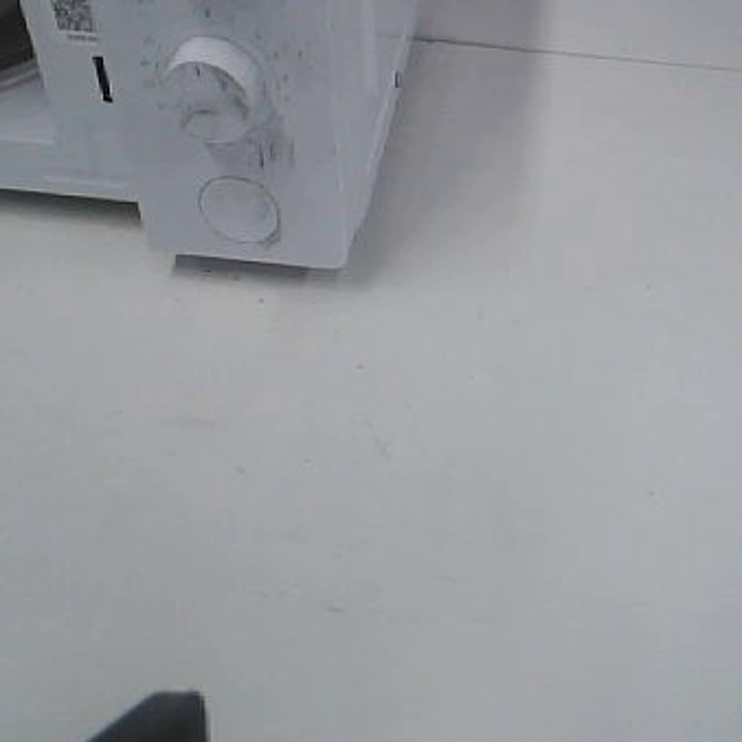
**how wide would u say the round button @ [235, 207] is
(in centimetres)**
3.5

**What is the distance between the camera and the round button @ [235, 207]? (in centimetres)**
49.3

